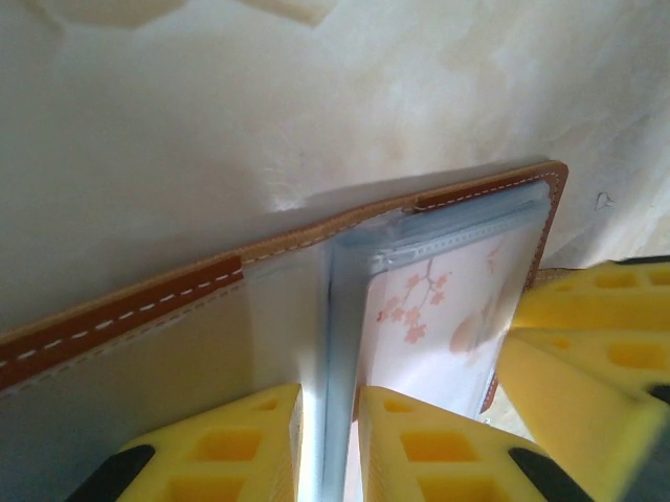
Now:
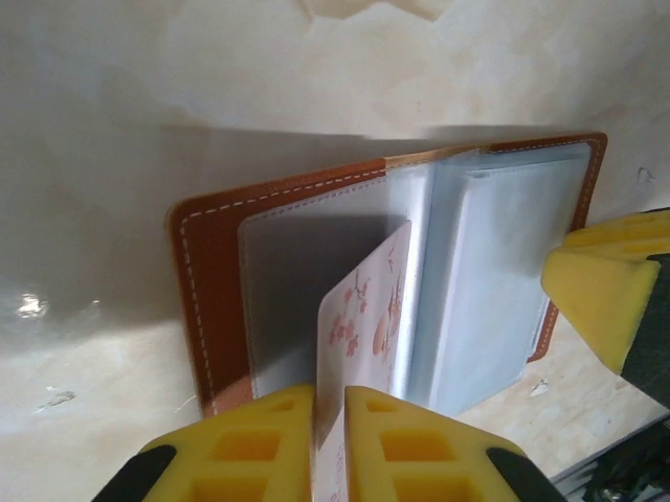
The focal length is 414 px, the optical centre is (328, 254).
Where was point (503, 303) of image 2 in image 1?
[437, 392]
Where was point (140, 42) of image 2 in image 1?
out of view
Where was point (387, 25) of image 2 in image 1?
[229, 36]
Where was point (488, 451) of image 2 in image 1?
on the gripper
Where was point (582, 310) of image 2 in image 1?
[536, 416]
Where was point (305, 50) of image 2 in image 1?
[60, 90]
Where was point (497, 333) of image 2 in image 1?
hidden
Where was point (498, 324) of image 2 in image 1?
hidden
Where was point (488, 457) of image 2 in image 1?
on the gripper
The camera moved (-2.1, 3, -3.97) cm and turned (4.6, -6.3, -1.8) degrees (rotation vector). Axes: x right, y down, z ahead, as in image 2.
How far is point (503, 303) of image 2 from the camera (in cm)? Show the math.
Same point in image 1: (437, 392)
Lens distortion: small
Without the rotation = (437, 392) rotated by (-4.6, 6.3, 1.8) degrees = (486, 440)
Disparity in y = 440 - 303 = 137 px
Pixels from centre = 440 - 254 = 186 px
Depth = (focal length * move down - pixels from centre * move ahead) / disparity = (414 * 3 - 186 * (-3.97)) / 137 = (1242 - (-738.42)) / 137 = 1980.42 / 137 = 14.5 cm
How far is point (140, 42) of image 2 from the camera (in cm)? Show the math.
Same point in image 1: out of view, so can't triangulate
Depth ≈ 8.0 cm
